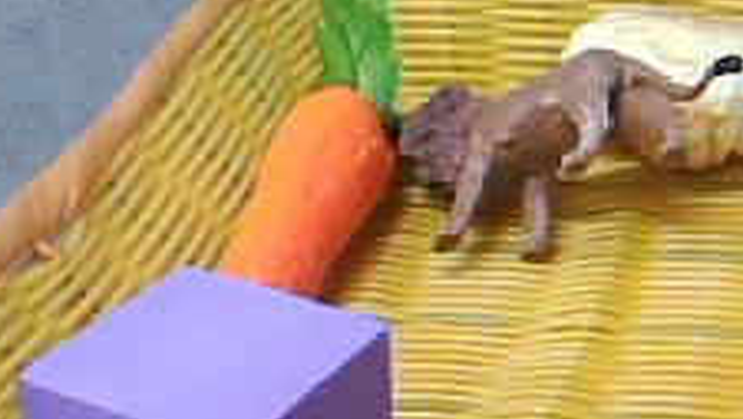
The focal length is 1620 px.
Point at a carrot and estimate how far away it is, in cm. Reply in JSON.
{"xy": [331, 160], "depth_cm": 50.8}
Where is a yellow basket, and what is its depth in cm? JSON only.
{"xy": [602, 400], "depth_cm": 44.5}
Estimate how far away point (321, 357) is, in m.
0.356
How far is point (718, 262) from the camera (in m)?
0.510
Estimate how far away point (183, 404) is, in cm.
33.9
